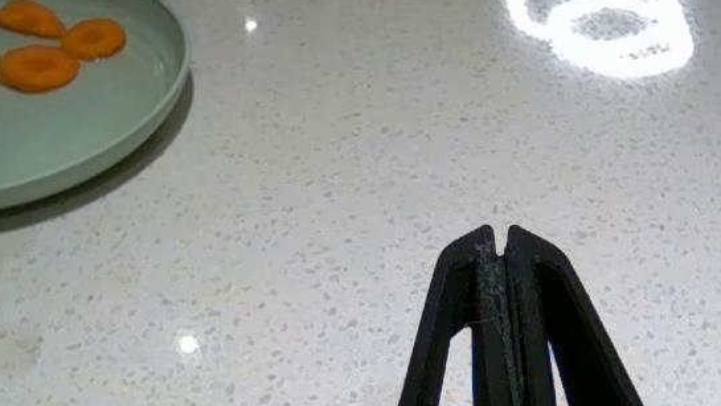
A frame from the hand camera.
Q1. Camera-wise, the spot at pixel [308, 378] or the spot at pixel [451, 54], which is closer?
A1. The spot at pixel [308, 378]

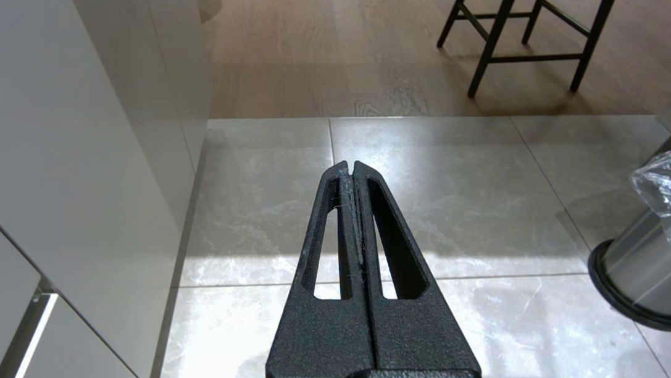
Q2. Camera-wise, the spot at pixel [595, 359] or the spot at pixel [141, 265], which is closer?
A2. The spot at pixel [141, 265]

